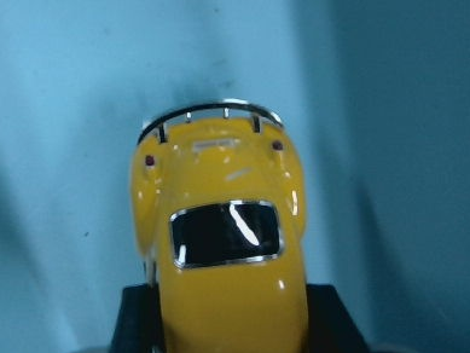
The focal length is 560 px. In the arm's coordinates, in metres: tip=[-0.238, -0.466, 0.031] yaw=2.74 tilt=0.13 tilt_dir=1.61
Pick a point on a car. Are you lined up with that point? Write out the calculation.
Car: at (220, 272)
Going straight down, the gripper lands at: (227, 318)
Error right in the picture ~ -0.004 m
Error up in the picture ~ 0.025 m
Picture right, in the arm's axes = (cos(yaw), sin(yaw)) = (cos(2.74), sin(2.74)) = (-0.920, 0.391)
Picture up, in the arm's axes = (-sin(yaw), cos(yaw)) = (-0.391, -0.920)
Move = error right * picture right + error up * picture up = -0.004 * (-0.920, 0.391) + 0.025 * (-0.391, -0.920) = (-0.006, -0.025) m
Goal = tip + move = (-0.238, -0.466) + (-0.006, -0.025) = (-0.244, -0.491) m
Length of the move = sqrt((-0.006)**2 + (-0.025)**2) = 0.026 m
Lined up (within 0.02 m)? 0.026 >= 0.02, so no
